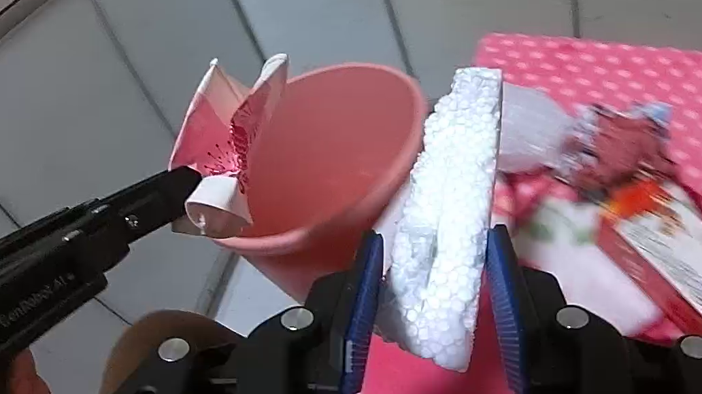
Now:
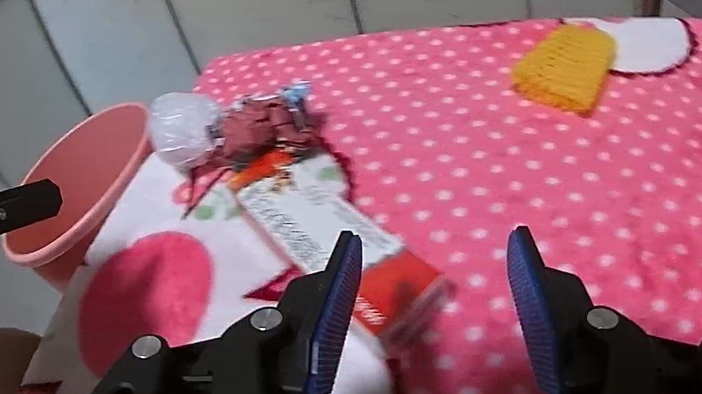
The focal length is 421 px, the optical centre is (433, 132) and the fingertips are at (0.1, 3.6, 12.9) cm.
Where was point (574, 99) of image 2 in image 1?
out of view
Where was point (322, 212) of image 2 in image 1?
out of view
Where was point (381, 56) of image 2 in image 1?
[700, 79]
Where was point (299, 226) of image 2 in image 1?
out of view
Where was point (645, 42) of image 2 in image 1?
out of view
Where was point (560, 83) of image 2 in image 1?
out of view
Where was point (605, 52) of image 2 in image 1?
out of view
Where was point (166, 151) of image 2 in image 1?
[500, 153]
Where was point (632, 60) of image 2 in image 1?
out of view
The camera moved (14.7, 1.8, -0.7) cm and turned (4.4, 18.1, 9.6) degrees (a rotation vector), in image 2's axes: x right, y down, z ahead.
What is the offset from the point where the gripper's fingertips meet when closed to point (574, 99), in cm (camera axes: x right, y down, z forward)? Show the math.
In image 1: out of view, so can't triangulate
Depth by eye ≈ 25.5 cm
Right of the camera ≈ 8.9 cm
Down from the camera ≈ -2.1 cm
Offset = (right, down, depth) - fingertips = (8.9, -2.1, 25.5) - (0.1, 3.6, 12.9) = (8.8, -5.7, 12.6) cm
Would the fingertips close on that exact spot? no
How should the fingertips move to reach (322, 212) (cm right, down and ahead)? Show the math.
In image 1: out of view, so can't triangulate
Depth by eye ≈ 19.9 cm
Right of the camera ≈ -5.4 cm
Down from the camera ≈ 3.9 cm
Offset = (right, down, depth) - fingertips = (-5.4, 3.9, 19.9) - (0.1, 3.6, 12.9) = (-5.5, 0.3, 7.0) cm
Would the fingertips close on that exact spot? no
